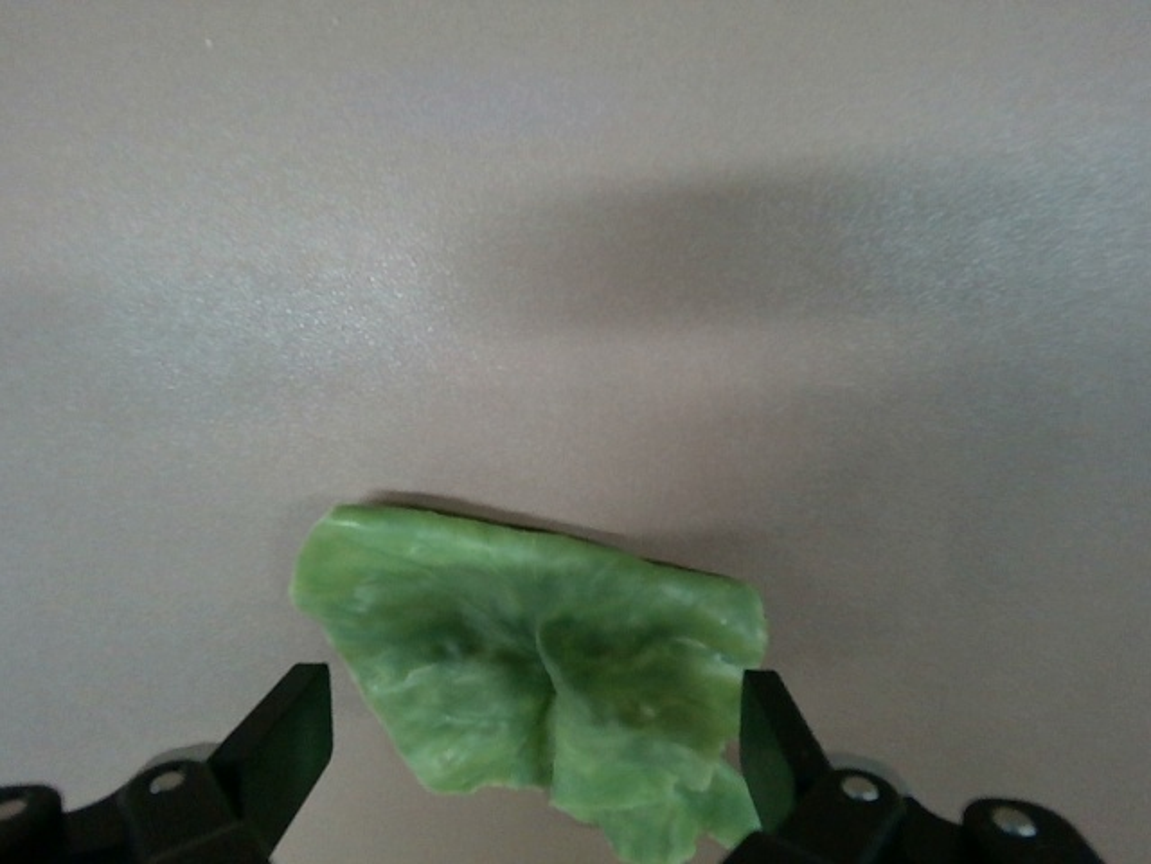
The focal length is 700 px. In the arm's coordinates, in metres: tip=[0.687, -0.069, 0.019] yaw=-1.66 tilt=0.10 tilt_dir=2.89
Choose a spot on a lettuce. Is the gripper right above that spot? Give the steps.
Lettuce: pixel (542, 657)
Going straight down, the gripper lands at: (541, 672)
Error right in the image ≈ 0.000 m
Error up in the image ≈ 0.003 m
Image right, in the arm's axes = (cos(yaw), sin(yaw)) = (cos(-1.66), sin(-1.66)) = (-0.089, -0.996)
Image up, in the arm's axes = (-sin(yaw), cos(yaw)) = (0.996, -0.089)
Move = error right × image right + error up × image up = 0.000 × (-0.089, -0.996) + 0.003 × (0.996, -0.089) = (0.003, 0.000) m
New position = tip + move = (0.687, -0.069) + (0.003, 0.000) = (0.690, -0.069) m
Length of the move = √(0.003² + 0.000²) = 0.003 m
Lined up (within 0.02 m)? 0.003 < 0.02, so yes
